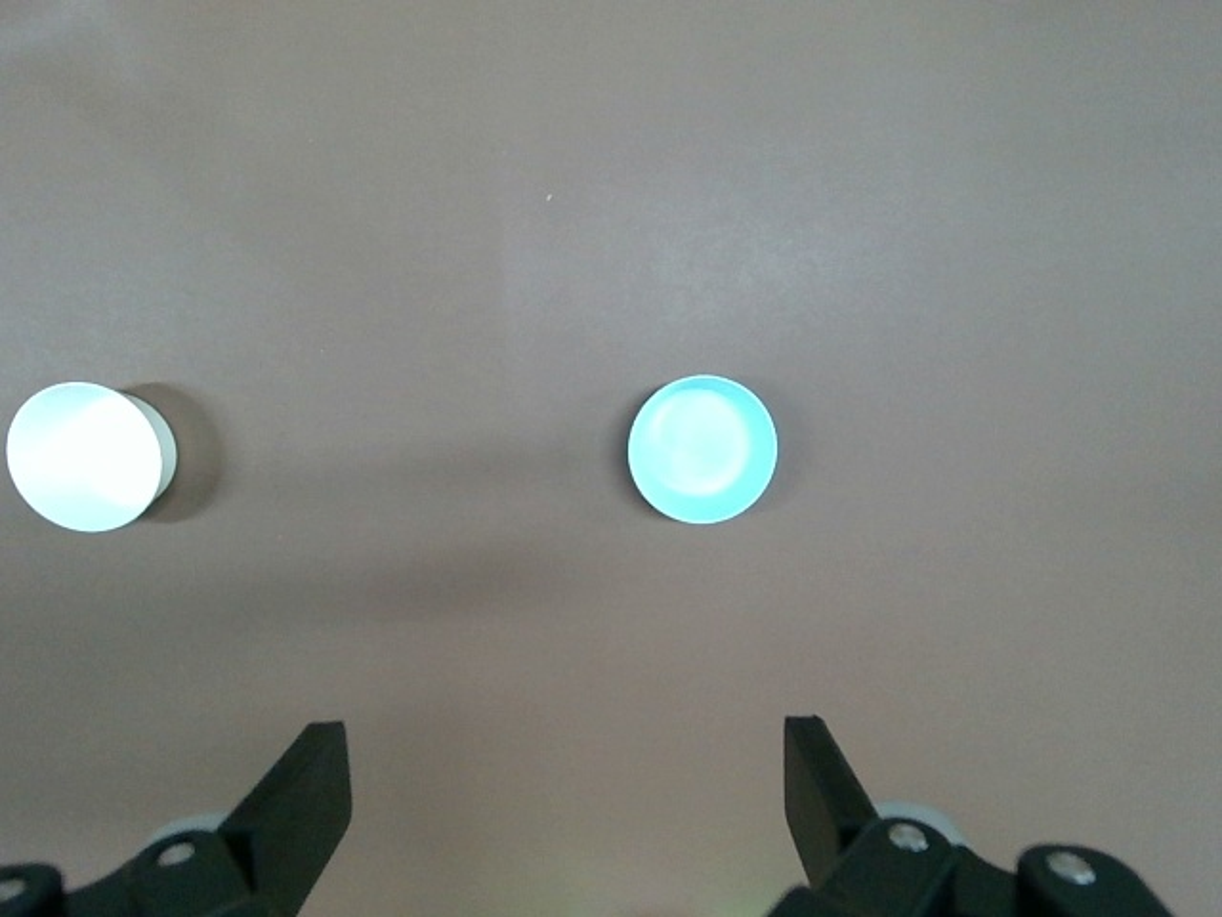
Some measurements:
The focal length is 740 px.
The blue bowl at (703, 447) is roughly twelve centimetres across.
From the look of it, the white bowl at (84, 459) is sixty centimetres from the camera.
Measured in 3D, the distance from the white bowl at (84, 459) to the blue bowl at (703, 447) is fifty-one centimetres.
